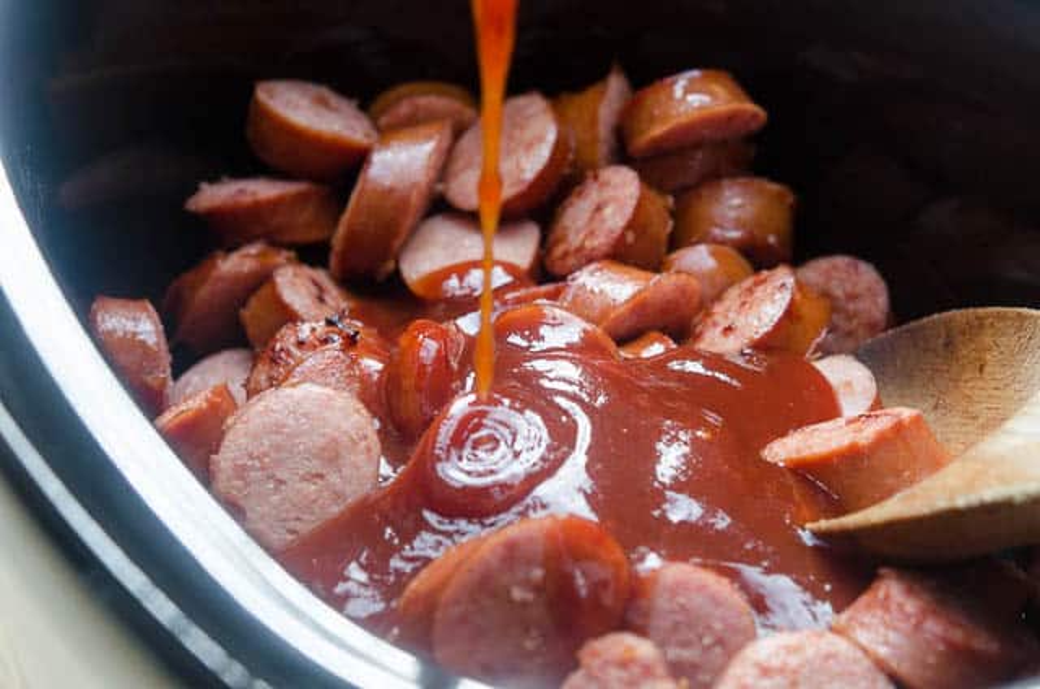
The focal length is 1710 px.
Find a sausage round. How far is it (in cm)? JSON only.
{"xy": [530, 600], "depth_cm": 26.7}
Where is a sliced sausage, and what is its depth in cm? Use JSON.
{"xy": [862, 454], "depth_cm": 30.6}
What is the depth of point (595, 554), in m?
0.271
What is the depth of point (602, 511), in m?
0.295
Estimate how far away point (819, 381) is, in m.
0.343
